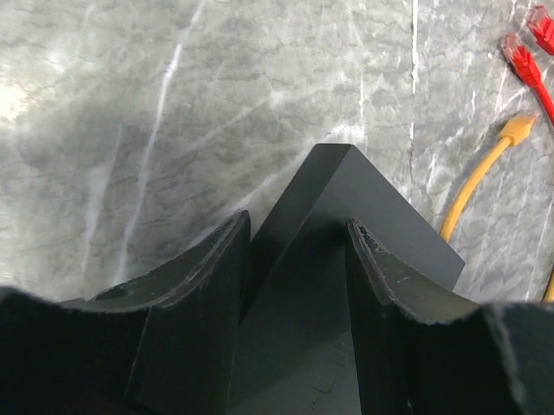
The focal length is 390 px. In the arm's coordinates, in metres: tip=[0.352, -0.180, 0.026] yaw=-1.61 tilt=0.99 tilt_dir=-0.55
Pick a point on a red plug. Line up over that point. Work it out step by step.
Red plug: at (544, 28)
Where the gripper would land: (298, 226)
Offset right in the picture: about 0.203 m
Offset up in the picture: about 0.117 m
Picture right, in the arm's axes = (cos(yaw), sin(yaw)) = (cos(-1.61), sin(-1.61)) = (-0.039, -0.999)
Picture up, in the arm's axes = (-sin(yaw), cos(yaw)) = (0.999, -0.039)
Move = offset right * picture right + offset up * picture up = 0.203 * (-0.039, -0.999) + 0.117 * (0.999, -0.039) = (0.109, -0.207) m
Target = tip + move = (0.352, -0.180) + (0.109, -0.207) = (0.461, -0.387) m
Distance to move = sqrt(0.109^2 + (-0.207)^2) = 0.234 m
Lined up before the move (within 0.02 m)? 0.234 >= 0.02, so no
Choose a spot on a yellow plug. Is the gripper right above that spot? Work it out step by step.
Yellow plug: at (518, 128)
Where the gripper would land: (298, 226)
Offset right in the picture: about 0.164 m
Offset up in the picture: about 0.046 m
Picture right, in the arm's axes = (cos(yaw), sin(yaw)) = (cos(-1.61), sin(-1.61)) = (-0.039, -0.999)
Picture up, in the arm's axes = (-sin(yaw), cos(yaw)) = (0.999, -0.039)
Move = offset right * picture right + offset up * picture up = 0.164 * (-0.039, -0.999) + 0.046 * (0.999, -0.039) = (0.040, -0.166) m
Target = tip + move = (0.352, -0.180) + (0.040, -0.166) = (0.392, -0.346) m
Distance to move = sqrt(0.040^2 + (-0.166)^2) = 0.171 m
Lined up (within 0.02 m)? 0.171 >= 0.02, so no
